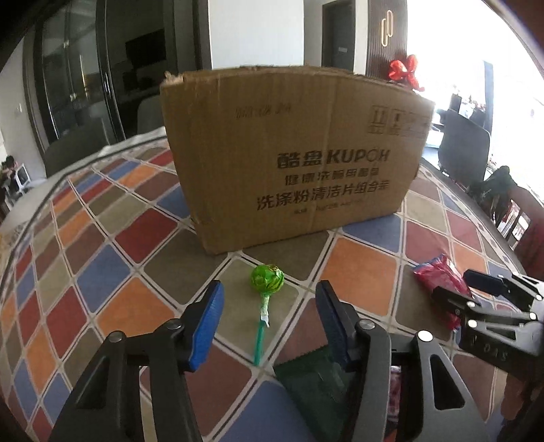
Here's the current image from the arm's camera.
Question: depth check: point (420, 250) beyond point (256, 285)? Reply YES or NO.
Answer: YES

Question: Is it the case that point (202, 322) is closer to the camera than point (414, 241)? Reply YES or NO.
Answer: YES

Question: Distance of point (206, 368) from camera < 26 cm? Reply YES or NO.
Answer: YES

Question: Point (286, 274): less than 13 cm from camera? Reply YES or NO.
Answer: NO

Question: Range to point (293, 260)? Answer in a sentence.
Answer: Seen from the camera, point (293, 260) lies at a depth of 18.7 cm.

